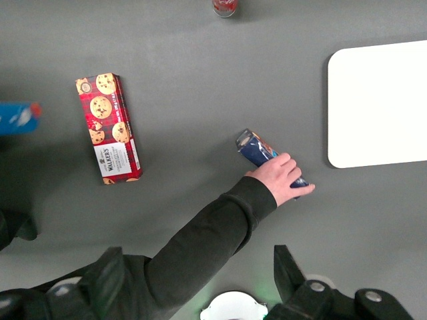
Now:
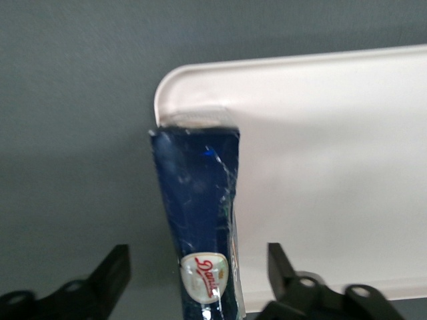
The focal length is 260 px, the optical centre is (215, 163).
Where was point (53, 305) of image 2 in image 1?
on the gripper
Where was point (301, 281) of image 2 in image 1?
on the gripper
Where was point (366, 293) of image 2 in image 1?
on the gripper
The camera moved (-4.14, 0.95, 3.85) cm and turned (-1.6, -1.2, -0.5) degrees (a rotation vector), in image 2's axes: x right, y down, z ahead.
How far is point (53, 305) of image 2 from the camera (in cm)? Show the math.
In image 1: it moves with the camera, so can't triangulate
Depth ≈ 10.0 cm
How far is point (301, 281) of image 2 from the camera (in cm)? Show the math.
In image 1: it moves with the camera, so can't triangulate
Depth ≈ 10.6 cm
